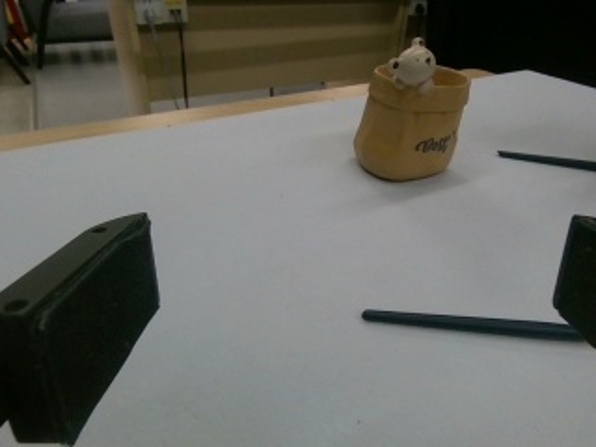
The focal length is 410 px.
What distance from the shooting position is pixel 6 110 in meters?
2.387

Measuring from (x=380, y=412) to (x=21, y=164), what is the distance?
334 mm

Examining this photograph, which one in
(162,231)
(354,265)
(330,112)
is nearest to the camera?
(354,265)

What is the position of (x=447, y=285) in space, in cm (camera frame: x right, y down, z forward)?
(8.6, 3.6, 22.8)

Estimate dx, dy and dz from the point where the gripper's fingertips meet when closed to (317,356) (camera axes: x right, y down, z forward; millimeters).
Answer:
(-5, 60, 76)

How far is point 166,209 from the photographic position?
0.939ft

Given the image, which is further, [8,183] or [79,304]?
[8,183]

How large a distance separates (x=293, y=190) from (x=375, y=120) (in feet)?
0.280

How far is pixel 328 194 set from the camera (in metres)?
0.310

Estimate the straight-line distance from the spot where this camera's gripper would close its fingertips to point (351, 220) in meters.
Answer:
0.172

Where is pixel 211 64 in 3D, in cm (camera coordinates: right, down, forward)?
(-33.1, -61.3, 156.5)

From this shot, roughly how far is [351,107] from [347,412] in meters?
0.387

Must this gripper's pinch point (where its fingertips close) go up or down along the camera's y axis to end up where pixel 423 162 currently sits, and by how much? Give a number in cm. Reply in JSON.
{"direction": "up", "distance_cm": 5.0}

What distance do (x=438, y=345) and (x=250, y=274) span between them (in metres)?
0.107

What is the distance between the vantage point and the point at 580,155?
1.263ft

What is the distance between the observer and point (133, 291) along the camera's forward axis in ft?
0.273

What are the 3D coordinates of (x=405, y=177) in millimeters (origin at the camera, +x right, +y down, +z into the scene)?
(86, -37, 322)

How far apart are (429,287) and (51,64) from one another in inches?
152.40

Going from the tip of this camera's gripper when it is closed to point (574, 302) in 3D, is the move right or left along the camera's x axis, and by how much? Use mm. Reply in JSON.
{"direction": "right", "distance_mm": 47}

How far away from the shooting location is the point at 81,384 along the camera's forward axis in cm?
6.7

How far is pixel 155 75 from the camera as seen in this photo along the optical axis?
1497 millimetres

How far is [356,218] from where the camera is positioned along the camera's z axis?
284mm

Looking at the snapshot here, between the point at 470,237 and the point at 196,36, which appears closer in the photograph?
the point at 470,237

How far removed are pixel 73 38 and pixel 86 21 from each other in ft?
0.627

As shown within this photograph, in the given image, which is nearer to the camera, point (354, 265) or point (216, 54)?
point (354, 265)

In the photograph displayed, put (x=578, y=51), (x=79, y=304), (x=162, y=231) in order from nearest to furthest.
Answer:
(x=79, y=304) < (x=162, y=231) < (x=578, y=51)

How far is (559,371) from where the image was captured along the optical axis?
7.14 inches
